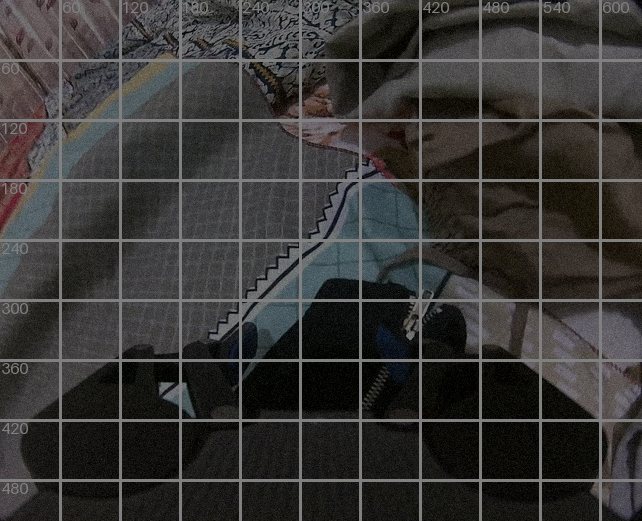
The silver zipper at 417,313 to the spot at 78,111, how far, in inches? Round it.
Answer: 20 inches.
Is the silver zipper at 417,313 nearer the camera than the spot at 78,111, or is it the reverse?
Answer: The silver zipper at 417,313.
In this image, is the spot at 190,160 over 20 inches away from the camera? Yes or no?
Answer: No.
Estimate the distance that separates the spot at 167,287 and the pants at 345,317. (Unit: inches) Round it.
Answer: 6 inches.
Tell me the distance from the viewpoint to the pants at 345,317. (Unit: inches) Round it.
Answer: 7 inches.
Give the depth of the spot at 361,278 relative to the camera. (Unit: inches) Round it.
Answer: 7 inches.
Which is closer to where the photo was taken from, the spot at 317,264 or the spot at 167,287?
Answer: The spot at 317,264.
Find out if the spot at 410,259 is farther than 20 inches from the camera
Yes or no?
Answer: No.
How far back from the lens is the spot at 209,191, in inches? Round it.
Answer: 10 inches.
